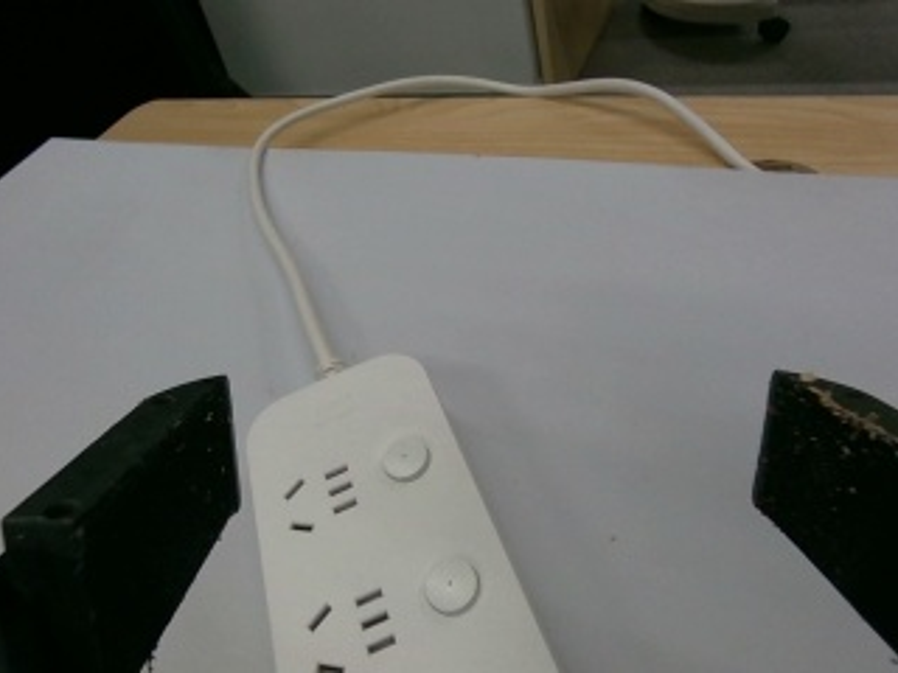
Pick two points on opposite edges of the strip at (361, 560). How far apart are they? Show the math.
Real size ≈ 6.5 cm
Edge pixels: (267, 602), (485, 505)
Apparent size = sqrt((485 - 267)^2 + (602 - 505)^2) = 239 px
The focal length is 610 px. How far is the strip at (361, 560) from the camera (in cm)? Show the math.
Depth = focal length * real size / apparent size = 610 * 6.5 / 239 = 16.6 cm
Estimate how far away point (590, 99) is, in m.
0.356
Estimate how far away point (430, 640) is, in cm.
15.0
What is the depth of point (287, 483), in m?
0.189
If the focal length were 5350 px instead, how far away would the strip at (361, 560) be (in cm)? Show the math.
Depth = focal length * real size / apparent size = 5350 * 6.5 / 239 = 145.5 cm
